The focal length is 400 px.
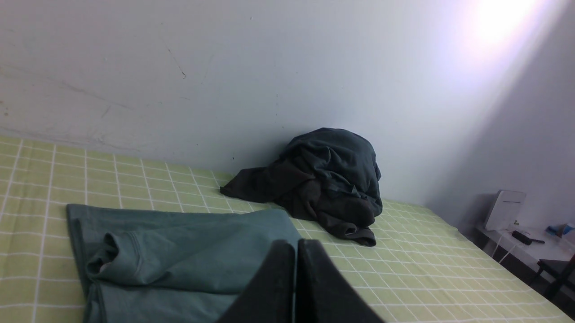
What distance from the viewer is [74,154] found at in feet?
2.337

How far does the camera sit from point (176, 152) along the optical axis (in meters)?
0.810

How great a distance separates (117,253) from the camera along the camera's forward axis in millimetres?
485

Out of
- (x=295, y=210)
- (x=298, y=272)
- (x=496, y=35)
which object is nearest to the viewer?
(x=298, y=272)

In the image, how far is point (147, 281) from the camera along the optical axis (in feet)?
1.501

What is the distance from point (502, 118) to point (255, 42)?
775 millimetres

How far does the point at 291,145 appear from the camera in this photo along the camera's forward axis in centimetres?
84.9

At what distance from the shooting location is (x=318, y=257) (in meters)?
0.102

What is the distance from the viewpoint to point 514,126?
1.189 m

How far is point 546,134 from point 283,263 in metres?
1.421

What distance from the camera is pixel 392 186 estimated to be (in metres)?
1.129

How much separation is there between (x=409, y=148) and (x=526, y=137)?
44.0 centimetres

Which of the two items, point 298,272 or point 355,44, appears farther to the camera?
point 355,44

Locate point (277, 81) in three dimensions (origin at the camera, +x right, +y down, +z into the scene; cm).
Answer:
(-2.4, -17.2, 82.1)

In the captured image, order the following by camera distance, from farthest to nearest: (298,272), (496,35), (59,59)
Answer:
(496,35) → (59,59) → (298,272)

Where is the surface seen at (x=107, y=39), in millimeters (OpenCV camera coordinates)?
(-296, -207, 663)

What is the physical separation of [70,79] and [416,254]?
742 millimetres

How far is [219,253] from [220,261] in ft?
0.051

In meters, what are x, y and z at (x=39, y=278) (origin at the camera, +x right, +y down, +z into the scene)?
(-0.273, 0.122, 0.444)

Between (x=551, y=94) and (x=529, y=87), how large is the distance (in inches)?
4.11

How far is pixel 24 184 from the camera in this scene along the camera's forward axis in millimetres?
583

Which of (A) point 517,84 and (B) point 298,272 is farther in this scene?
(A) point 517,84

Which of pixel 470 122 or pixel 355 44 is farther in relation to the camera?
pixel 470 122
